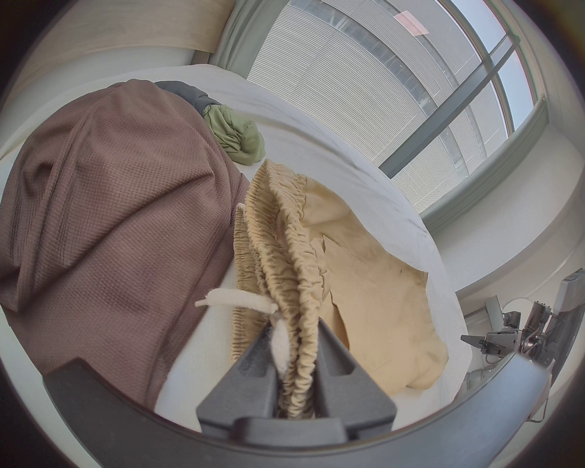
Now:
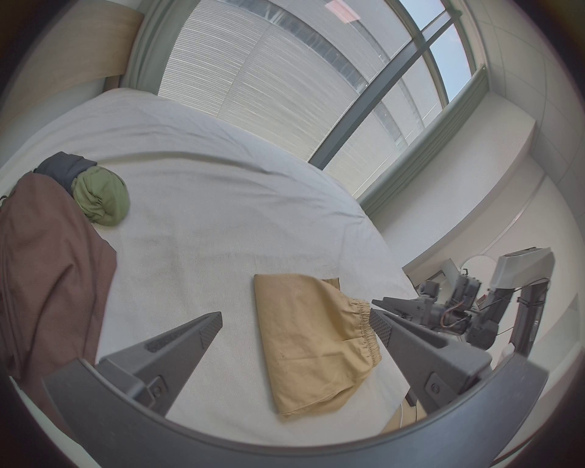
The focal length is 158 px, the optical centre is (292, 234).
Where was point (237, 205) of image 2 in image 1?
[346, 186]
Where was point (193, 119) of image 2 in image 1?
[286, 106]
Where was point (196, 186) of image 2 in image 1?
[312, 159]
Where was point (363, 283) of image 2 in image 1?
[434, 289]
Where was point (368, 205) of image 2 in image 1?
[427, 223]
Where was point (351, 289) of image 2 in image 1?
[428, 290]
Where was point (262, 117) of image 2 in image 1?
[342, 118]
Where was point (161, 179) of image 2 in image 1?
[283, 143]
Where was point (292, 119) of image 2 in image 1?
[369, 124]
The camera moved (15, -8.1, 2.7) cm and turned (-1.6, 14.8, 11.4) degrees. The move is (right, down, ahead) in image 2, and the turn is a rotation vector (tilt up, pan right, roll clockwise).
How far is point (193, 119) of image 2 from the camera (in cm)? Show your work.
Same point in image 1: (286, 106)
Lens distortion: too large to triangulate
Depth by eye ≈ 57.5 cm
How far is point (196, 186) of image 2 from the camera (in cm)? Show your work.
Same point in image 1: (312, 159)
Lens distortion: too large to triangulate
Depth by eye ≈ 34.0 cm
